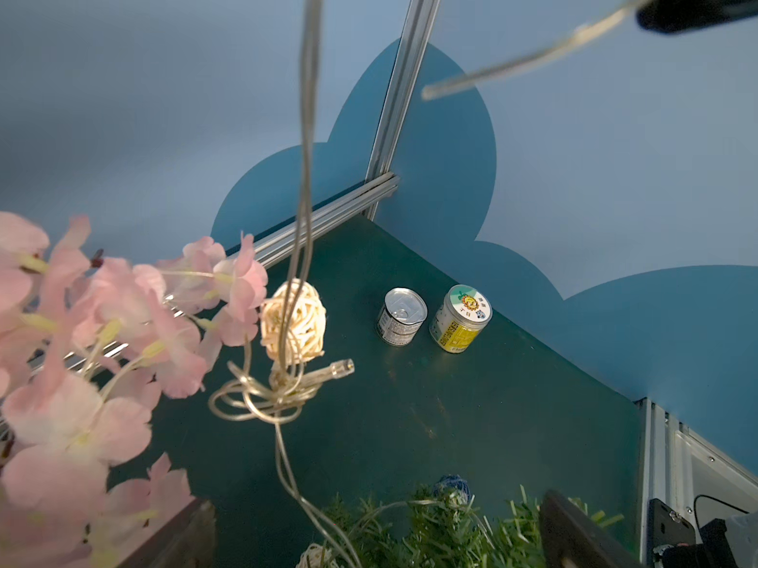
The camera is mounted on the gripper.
Q1. Teleop check — nudging the hand 30 cm forward, would it still be short of the silver tin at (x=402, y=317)?
A1. Yes.

Q2. how much to nudge the hand left or right for the silver tin
Round it. Use a full sentence.
A2. The off-center distance of the silver tin from the gripper centerline is 4 cm right.

